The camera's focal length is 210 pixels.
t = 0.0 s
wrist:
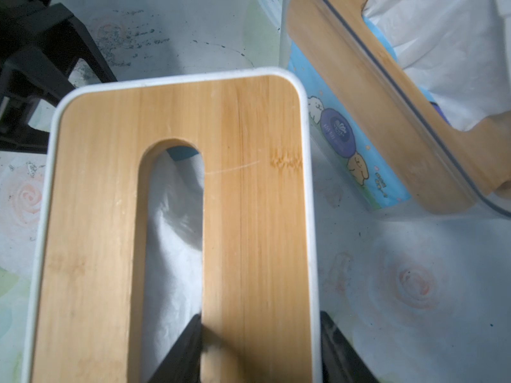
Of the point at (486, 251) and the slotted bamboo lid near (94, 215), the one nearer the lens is the slotted bamboo lid near (94, 215).
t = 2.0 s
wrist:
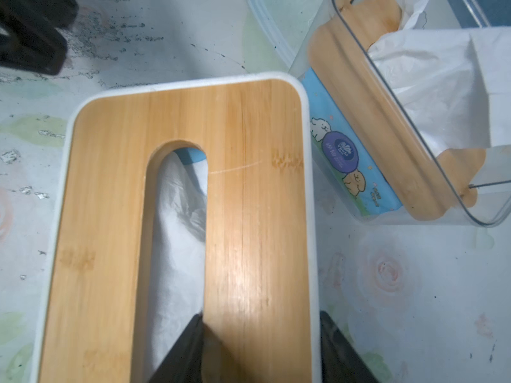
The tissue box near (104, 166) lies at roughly 10.6 cm from the camera.
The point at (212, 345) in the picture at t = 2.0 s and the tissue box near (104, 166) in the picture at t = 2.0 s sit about 9.1 cm from each other.
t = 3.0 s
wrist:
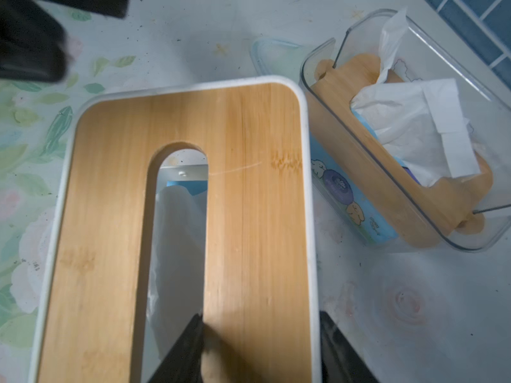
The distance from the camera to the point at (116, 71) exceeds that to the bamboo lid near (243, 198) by 21.7 cm.
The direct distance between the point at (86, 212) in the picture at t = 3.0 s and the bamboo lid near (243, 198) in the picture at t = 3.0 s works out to 7.3 cm.
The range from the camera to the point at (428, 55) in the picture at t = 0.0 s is 12.8 cm.
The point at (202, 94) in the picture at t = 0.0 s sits 9.9 cm from the camera.
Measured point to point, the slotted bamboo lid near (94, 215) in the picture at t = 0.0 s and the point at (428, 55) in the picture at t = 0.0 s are 19.3 cm apart.
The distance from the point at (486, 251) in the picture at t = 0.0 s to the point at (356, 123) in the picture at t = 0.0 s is 18.1 cm.
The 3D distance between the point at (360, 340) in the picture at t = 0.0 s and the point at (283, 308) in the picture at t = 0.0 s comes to 16.0 cm.
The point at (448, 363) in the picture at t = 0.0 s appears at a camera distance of 18.3 cm.
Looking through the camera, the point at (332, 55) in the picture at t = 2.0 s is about 15.6 cm away.
